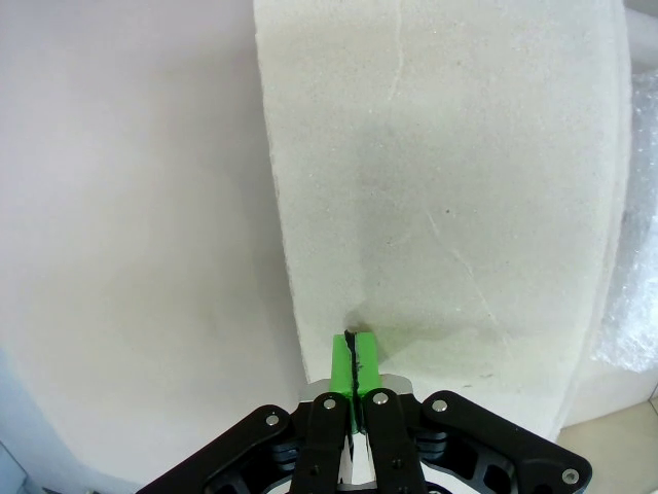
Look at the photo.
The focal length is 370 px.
(1) Say the depth of pixel <15, 284>. (in centimetres) Roughly is fine. Digits only.
Solution: 24
(2) Give the 3D distance separating pixel <269, 355> and pixel <339, 318>. (in centimetres) Roughly is fine. Digits only.
Solution: 11
(3) What distance separates pixel <339, 318> from the camera (centimetres)? Roughly is fine. Digits only.
Solution: 16
(4) closer to camera: pixel <269, 355> or pixel <170, 445>?
Solution: pixel <269, 355>
(5) Does pixel <74, 201> sit beyond the 30 cm mark from the camera? (yes/no)
Solution: No.
(6) Need depth of pixel <59, 149> from the camera. (in centimetres) Roughly is fine. Digits only.
Solution: 20
(7) the depth at pixel <211, 154> (centimetres)? Roughly is fine. Digits only.
Solution: 19
(8) how far away is pixel <170, 445> from pixel <15, 284>
(in centimetres) Roughly is fine. Digits only.
Solution: 21
